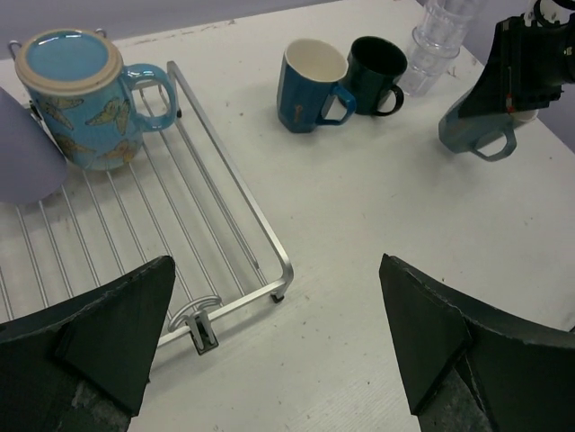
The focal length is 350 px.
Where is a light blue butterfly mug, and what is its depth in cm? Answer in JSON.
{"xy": [75, 76], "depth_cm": 29.0}
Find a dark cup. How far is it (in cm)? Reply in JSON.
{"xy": [378, 63], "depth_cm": 55.1}
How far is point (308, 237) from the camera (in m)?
0.444
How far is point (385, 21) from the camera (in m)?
0.711
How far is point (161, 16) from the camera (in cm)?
57.9
